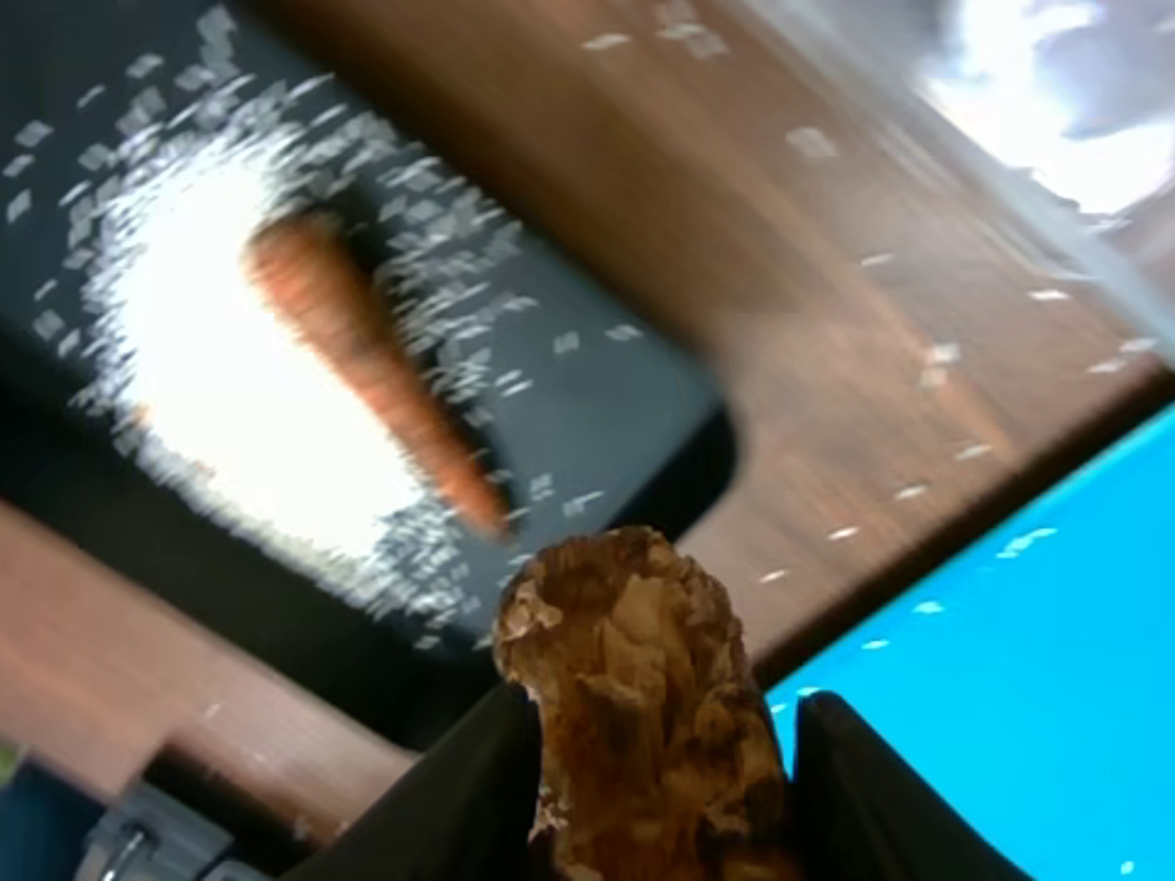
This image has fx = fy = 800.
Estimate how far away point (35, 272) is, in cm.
26.0
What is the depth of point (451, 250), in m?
0.242
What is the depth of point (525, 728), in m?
0.086
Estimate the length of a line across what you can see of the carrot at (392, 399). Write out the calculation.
Actual size ≈ 11.9 cm
Edges: (272, 225), (483, 532)
Size in the image = √((483 - 272)² + (532 - 225)²) = 373 px
